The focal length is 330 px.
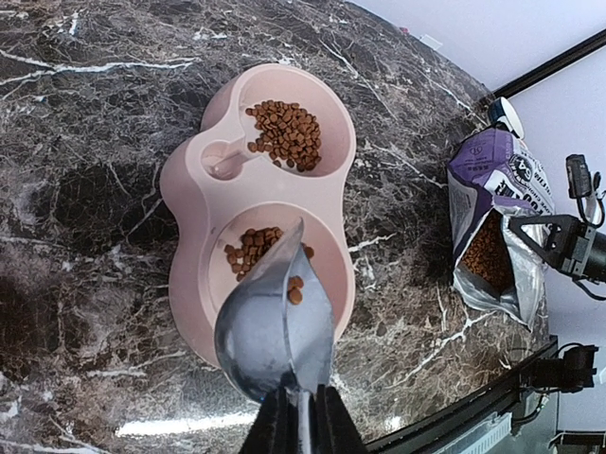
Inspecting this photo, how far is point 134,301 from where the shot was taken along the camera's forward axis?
0.23m

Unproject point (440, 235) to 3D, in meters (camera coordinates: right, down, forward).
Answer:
(0.212, 0.011, 0.440)

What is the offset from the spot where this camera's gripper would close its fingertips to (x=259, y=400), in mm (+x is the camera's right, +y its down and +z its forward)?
(-14, 4, 6)

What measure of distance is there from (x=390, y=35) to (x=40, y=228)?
641 mm

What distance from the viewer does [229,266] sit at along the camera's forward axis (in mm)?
275

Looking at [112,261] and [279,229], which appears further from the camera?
[279,229]

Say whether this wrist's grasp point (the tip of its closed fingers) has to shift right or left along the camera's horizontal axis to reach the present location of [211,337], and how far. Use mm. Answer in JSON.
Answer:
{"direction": "left", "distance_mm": 60}

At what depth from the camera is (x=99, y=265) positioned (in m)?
0.22

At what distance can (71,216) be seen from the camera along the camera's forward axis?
0.22 meters

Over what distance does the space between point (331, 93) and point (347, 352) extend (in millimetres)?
273

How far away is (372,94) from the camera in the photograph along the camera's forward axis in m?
0.45

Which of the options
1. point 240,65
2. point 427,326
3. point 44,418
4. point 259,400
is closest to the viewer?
point 259,400

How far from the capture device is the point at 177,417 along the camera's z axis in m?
0.22

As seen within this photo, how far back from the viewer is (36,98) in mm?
219

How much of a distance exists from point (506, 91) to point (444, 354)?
2.777 feet

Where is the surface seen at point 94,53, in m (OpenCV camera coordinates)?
(-0.206, -0.180, 0.257)

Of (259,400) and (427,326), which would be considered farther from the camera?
(427,326)

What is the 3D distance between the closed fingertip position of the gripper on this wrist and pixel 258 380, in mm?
15

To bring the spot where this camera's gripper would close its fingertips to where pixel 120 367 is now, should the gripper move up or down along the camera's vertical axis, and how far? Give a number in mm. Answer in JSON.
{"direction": "down", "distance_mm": 54}

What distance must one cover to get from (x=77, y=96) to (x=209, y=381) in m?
0.28

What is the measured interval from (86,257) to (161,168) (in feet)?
0.33

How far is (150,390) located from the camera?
0.22 metres

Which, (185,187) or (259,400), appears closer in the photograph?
(259,400)

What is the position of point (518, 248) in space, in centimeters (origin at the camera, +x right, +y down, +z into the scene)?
(28.5, 2.6, 34.7)

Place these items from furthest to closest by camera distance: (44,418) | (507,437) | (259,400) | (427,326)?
(507,437) → (427,326) → (44,418) → (259,400)

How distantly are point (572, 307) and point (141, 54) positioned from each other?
101.7 cm

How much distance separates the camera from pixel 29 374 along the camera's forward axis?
17.2 cm
